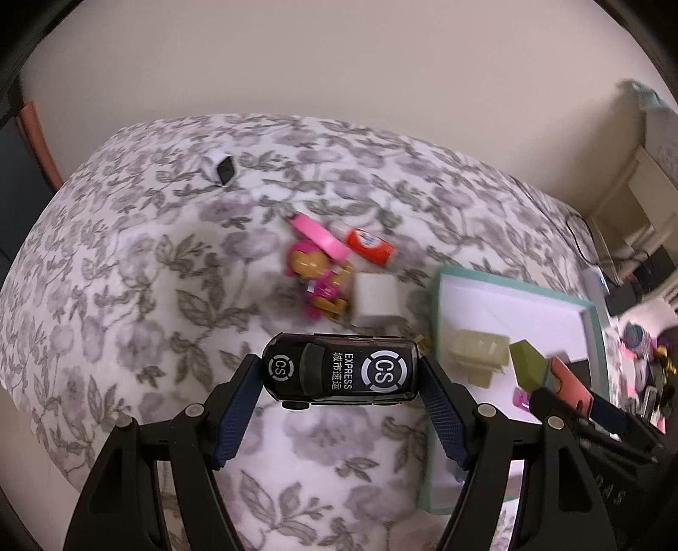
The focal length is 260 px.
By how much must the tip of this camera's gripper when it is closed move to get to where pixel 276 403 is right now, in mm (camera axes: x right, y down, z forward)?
(-51, 60, 71)

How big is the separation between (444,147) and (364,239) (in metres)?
0.324

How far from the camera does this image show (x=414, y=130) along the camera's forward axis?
0.420 m

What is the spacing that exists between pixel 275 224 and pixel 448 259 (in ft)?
0.682

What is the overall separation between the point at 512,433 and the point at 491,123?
1.782ft

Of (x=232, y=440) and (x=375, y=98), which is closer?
(x=232, y=440)

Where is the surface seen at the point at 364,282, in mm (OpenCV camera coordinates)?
(23, -8, 230)

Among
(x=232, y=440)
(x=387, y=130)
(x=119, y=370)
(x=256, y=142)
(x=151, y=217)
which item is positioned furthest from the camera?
(x=387, y=130)

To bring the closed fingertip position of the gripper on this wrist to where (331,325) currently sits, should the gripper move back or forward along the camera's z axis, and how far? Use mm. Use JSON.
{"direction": "forward", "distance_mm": 109}

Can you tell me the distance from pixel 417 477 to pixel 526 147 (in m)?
0.602

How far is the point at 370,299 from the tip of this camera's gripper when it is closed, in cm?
10.2

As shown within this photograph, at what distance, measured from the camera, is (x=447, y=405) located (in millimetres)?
79

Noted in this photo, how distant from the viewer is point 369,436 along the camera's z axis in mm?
195

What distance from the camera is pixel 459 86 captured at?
0.328 metres

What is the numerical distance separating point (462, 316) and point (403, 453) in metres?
0.150

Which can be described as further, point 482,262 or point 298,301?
point 482,262

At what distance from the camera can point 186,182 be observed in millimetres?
321

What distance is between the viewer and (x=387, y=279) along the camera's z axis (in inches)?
9.40

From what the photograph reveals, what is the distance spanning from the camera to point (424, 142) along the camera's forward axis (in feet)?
1.366

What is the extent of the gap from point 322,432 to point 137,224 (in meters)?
0.346

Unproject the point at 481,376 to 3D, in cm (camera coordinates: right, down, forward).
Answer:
(13.5, 7.9, 21.0)

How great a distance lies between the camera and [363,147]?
38.4cm

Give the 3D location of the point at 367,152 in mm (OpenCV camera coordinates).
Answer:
(48, -224, 376)

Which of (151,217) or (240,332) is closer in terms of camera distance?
(240,332)

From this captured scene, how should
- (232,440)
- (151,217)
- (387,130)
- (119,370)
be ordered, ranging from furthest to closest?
(387,130), (151,217), (119,370), (232,440)

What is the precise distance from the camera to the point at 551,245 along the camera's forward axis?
0.330m

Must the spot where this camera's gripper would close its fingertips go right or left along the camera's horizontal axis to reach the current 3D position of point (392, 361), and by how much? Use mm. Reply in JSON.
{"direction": "right", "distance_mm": 22}
